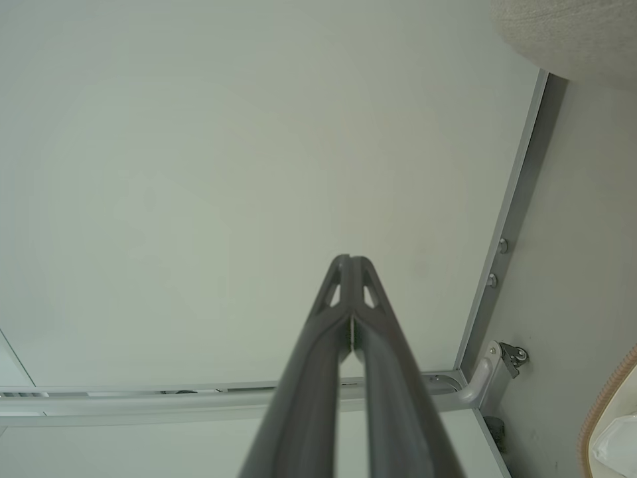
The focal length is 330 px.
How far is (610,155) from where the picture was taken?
0.484 metres

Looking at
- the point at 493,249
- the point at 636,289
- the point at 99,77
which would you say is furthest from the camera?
the point at 493,249

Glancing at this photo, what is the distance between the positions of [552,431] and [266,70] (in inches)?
34.38

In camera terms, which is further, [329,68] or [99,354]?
[99,354]

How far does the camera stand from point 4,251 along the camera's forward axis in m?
0.664

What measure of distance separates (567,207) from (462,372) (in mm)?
600

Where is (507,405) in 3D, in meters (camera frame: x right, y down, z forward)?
(0.465, 0.411, 0.761)

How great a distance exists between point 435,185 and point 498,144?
0.140 m

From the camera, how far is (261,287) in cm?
73.9

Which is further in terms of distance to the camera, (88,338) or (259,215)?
(88,338)

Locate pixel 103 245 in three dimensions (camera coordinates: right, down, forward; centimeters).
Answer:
(-42.7, 1.4, 66.9)

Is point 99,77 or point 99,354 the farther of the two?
point 99,354

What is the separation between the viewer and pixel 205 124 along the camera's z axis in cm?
57.5

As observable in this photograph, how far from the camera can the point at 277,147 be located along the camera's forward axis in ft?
1.970

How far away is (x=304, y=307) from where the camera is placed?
2.522 feet

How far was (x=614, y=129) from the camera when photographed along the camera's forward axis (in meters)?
0.476

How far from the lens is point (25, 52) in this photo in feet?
1.666

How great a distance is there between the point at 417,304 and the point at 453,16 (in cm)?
59.2

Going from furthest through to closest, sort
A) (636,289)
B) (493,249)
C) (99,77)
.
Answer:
(493,249) → (99,77) → (636,289)

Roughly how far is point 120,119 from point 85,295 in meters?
0.395

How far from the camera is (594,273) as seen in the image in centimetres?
51.7

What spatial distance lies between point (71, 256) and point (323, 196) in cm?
52.1

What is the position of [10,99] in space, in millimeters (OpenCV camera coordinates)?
(-503, -227, 539)
